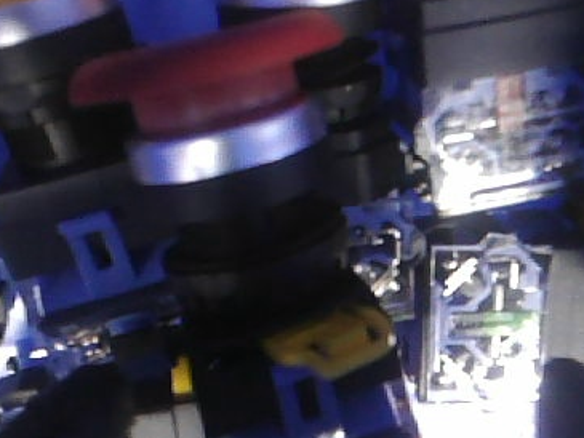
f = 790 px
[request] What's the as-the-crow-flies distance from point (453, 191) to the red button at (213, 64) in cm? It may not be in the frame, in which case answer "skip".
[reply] 5.5
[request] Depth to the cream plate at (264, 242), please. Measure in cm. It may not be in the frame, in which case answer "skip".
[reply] skip
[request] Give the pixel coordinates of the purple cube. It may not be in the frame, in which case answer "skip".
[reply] skip
